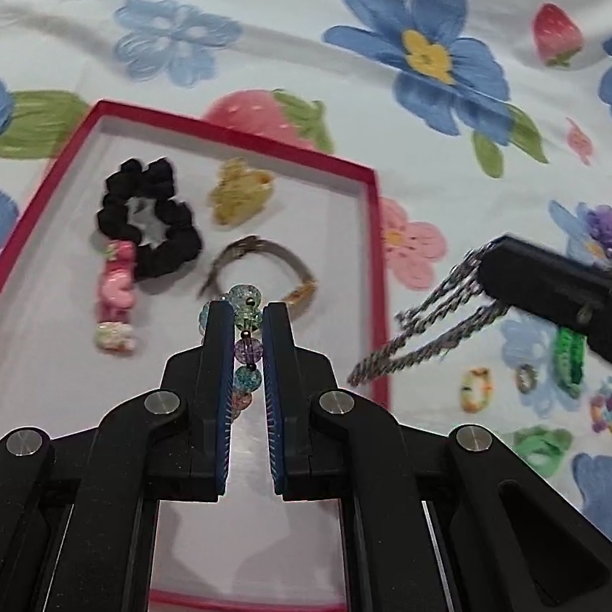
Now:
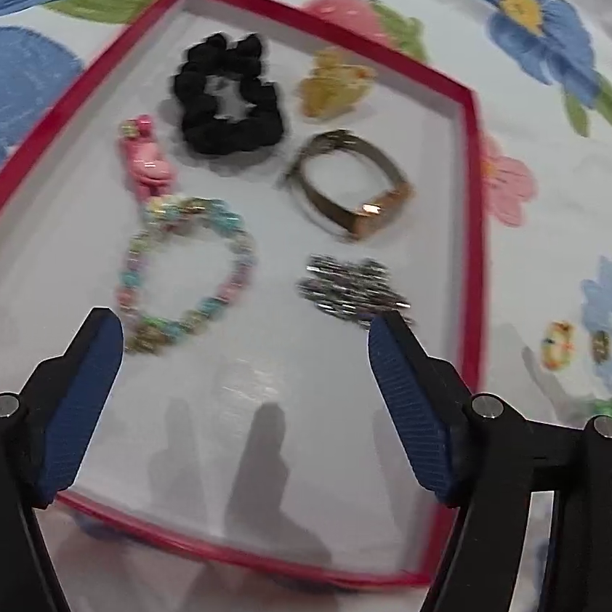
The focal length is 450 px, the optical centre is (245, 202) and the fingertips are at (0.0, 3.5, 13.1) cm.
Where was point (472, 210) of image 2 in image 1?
[375, 290]
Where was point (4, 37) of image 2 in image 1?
out of view
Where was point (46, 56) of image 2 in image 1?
out of view
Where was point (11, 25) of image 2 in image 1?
out of view
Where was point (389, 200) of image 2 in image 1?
[294, 300]
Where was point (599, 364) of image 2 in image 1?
[525, 395]
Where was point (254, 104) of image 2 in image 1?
[169, 225]
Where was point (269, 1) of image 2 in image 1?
[176, 116]
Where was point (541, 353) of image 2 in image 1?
[460, 400]
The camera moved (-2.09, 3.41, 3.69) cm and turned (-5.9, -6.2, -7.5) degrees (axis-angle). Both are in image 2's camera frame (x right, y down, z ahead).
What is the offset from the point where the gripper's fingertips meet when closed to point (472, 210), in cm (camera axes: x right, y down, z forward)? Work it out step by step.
Match in image 1: (375, 290)
Lens distortion: too large to triangulate
Estimated depth: about 22.1 cm
Right of the camera: about 12.3 cm
Down from the camera: about 0.4 cm
Offset = (right, down, depth) - fingertips = (12.3, 0.4, 22.1) - (0.0, 3.5, 13.1) = (12.3, -3.1, 9.0) cm
Between the fingers? no
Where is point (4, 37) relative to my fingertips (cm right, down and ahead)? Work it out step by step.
Match in image 1: out of view, so can't triangulate
Estimated depth: about 21.4 cm
Right of the camera: about -13.5 cm
Down from the camera: about -9.3 cm
Offset = (right, down, depth) - fingertips = (-13.5, -9.3, 21.4) - (0.0, 3.5, 13.1) = (-13.5, -12.8, 8.3) cm
Between the fingers? no
